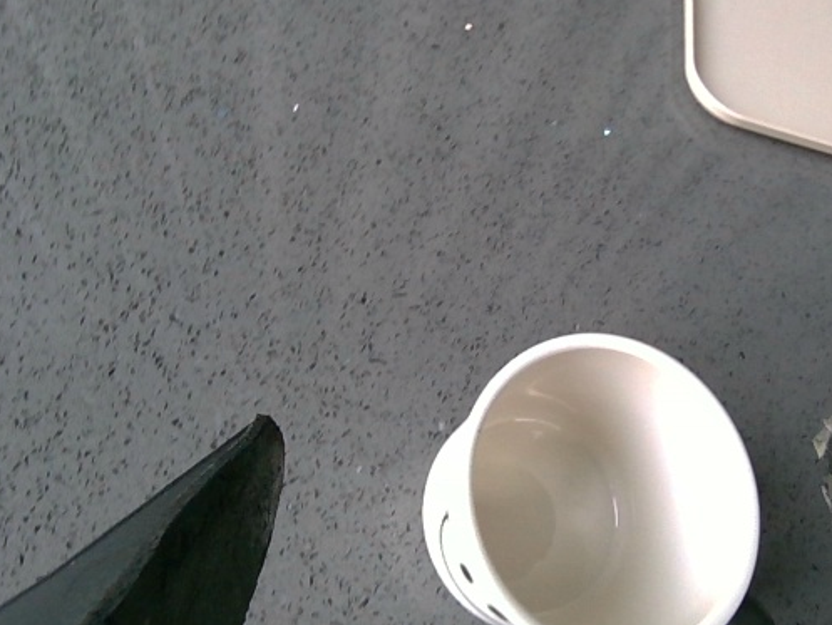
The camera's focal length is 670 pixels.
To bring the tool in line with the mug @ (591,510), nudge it right.
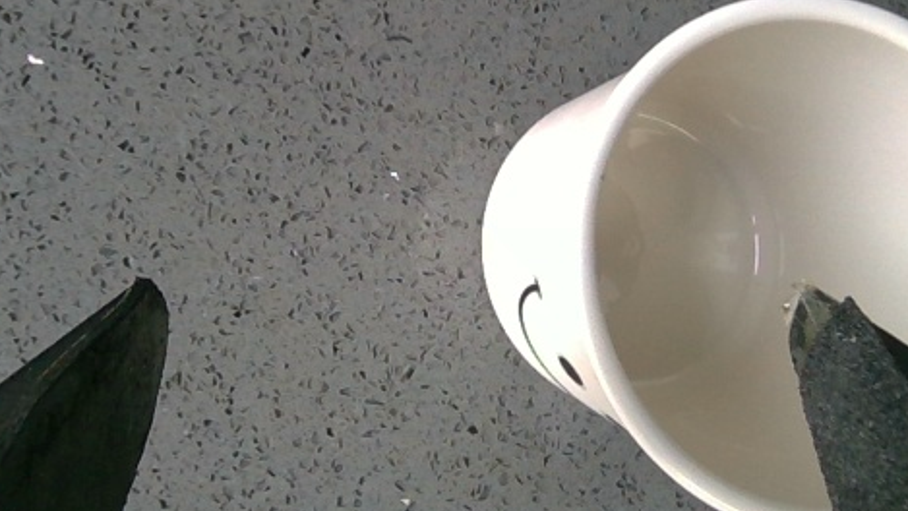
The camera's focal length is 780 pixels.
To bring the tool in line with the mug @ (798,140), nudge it right.
